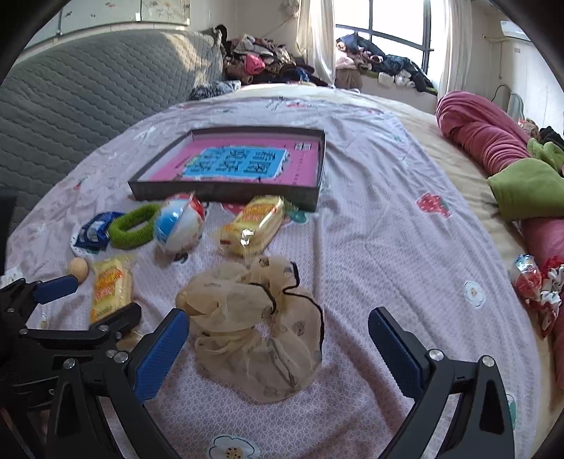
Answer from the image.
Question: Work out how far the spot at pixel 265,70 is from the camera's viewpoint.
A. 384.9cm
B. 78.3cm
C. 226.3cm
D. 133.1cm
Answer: D. 133.1cm

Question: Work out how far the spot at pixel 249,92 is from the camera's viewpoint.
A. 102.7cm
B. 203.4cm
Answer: A. 102.7cm

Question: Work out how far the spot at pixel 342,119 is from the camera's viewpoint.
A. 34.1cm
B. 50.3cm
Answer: B. 50.3cm

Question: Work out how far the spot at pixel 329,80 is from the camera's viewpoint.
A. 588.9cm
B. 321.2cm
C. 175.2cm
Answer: C. 175.2cm

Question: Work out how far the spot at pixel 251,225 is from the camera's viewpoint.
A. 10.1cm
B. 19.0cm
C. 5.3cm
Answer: B. 19.0cm

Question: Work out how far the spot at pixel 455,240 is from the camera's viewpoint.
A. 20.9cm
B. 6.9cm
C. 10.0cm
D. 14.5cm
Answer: A. 20.9cm

